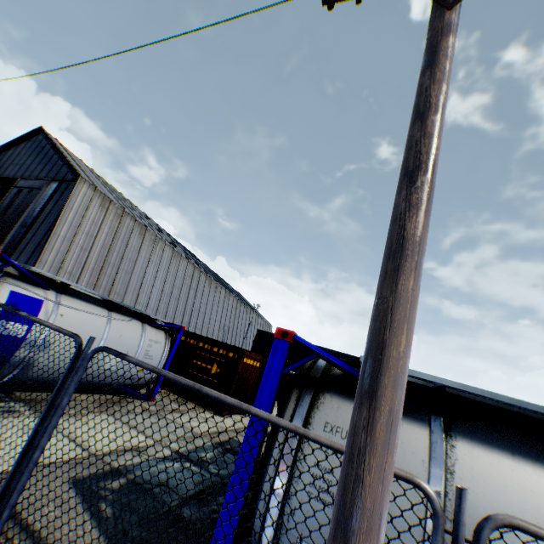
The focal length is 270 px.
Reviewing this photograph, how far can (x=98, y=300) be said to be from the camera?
848 cm

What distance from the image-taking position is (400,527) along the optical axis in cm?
233

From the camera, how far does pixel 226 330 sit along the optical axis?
4156cm

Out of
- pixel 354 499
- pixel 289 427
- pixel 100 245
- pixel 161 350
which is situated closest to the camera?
pixel 354 499

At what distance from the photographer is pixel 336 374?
134 inches

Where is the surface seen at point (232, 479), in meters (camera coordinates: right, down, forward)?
(-0.41, 2.17, 2.84)

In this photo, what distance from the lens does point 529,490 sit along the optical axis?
7.48 ft

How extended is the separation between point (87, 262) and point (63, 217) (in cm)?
359

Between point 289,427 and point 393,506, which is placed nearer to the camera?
point 289,427

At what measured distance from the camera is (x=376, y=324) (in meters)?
1.39

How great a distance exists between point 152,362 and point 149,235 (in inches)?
794

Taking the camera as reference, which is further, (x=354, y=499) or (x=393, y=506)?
(x=393, y=506)

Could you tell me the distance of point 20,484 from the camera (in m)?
2.73

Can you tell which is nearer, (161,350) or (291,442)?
(291,442)

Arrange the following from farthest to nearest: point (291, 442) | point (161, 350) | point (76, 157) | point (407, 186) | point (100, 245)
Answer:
point (76, 157)
point (100, 245)
point (161, 350)
point (291, 442)
point (407, 186)

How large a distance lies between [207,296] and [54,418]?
34.7m

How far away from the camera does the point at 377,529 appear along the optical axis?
107 cm

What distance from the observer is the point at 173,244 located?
35062 millimetres

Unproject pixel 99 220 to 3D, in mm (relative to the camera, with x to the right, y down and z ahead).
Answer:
(-14090, -4189, 22156)

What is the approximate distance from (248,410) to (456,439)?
2053 millimetres

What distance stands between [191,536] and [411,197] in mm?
5268

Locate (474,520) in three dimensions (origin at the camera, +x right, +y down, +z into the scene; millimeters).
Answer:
(1664, 2041, 2232)

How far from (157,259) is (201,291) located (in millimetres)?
8817
